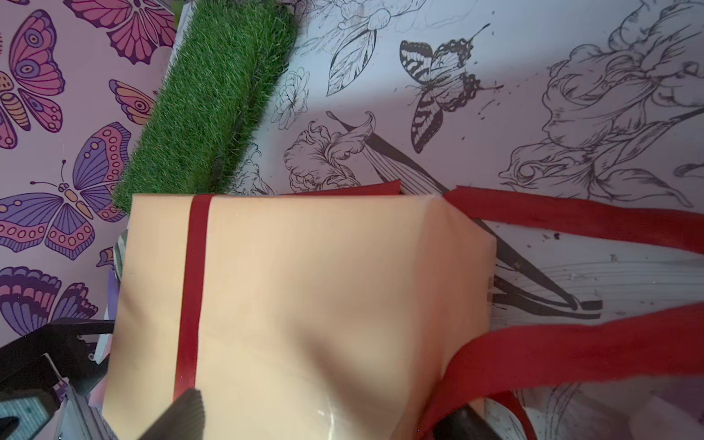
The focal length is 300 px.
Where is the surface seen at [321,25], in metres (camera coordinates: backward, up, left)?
(-0.336, 0.196, 0.036)

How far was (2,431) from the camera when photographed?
0.13m

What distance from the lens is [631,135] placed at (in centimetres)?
18.9

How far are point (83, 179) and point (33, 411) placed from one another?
0.55 meters

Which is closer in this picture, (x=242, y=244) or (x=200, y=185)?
(x=242, y=244)

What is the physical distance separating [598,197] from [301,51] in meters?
0.30

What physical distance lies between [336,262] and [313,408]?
0.05 m

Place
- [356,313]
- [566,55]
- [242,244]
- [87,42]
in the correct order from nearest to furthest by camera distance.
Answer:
1. [356,313]
2. [242,244]
3. [566,55]
4. [87,42]

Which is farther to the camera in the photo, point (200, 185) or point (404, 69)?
point (200, 185)

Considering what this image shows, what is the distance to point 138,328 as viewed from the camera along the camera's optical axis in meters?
0.18

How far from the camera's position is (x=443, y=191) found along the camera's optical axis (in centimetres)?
23.5

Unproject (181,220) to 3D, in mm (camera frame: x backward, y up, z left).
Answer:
(-169, 0, 102)

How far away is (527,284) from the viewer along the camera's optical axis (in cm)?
19.9

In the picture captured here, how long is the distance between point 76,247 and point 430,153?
0.68 meters

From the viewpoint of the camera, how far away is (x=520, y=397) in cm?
18.9

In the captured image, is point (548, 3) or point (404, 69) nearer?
point (548, 3)

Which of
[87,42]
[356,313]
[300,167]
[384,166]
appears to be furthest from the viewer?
[87,42]

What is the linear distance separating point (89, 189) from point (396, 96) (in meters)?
0.61

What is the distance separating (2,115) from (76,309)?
1.168ft

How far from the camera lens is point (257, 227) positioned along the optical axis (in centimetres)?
13.5

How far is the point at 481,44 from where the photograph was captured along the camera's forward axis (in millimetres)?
241

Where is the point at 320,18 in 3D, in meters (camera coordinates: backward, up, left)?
(-0.338, 0.204, 0.036)

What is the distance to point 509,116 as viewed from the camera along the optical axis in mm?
222
